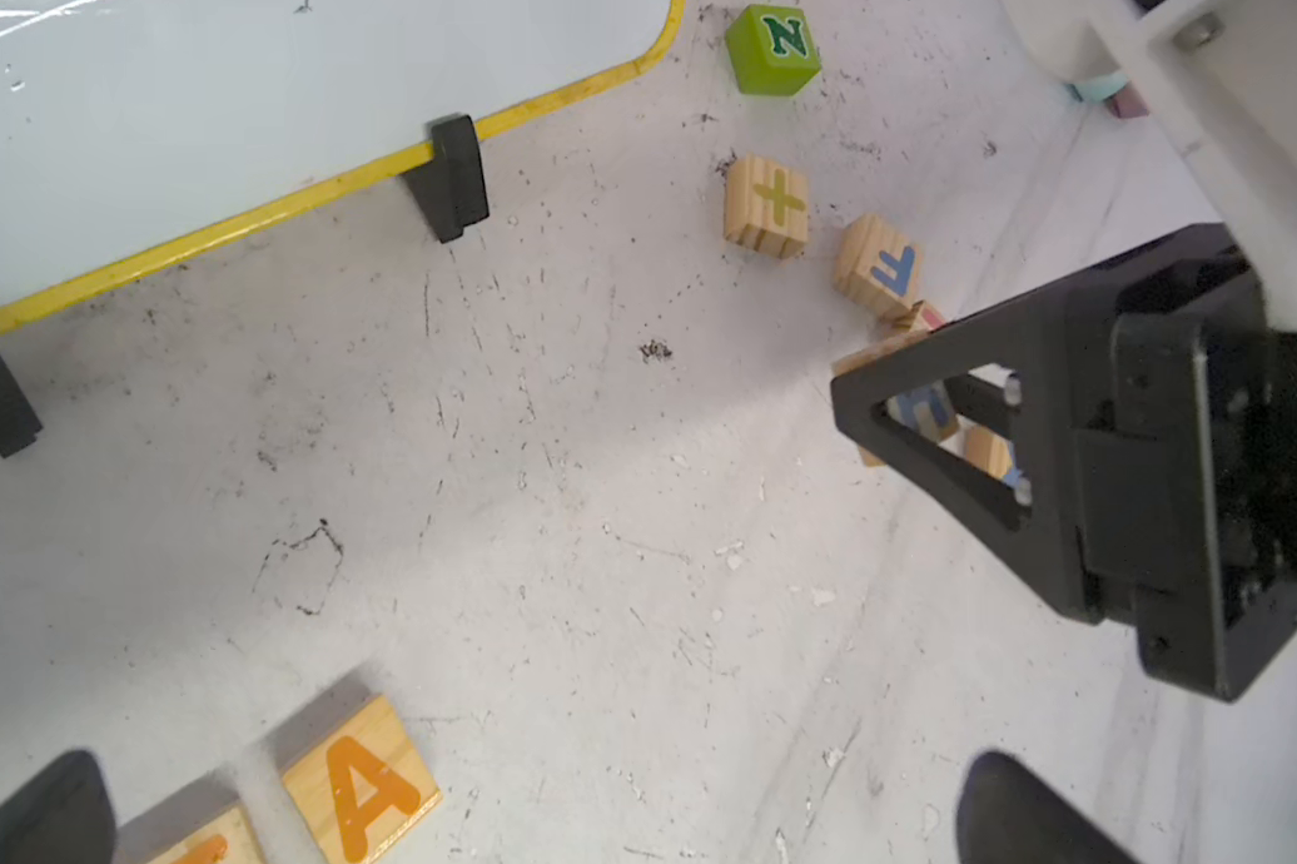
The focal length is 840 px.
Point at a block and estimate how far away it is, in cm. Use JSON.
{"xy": [361, 785], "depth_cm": 21.1}
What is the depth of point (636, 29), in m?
0.296
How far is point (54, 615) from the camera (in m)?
0.211
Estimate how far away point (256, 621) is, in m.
0.227
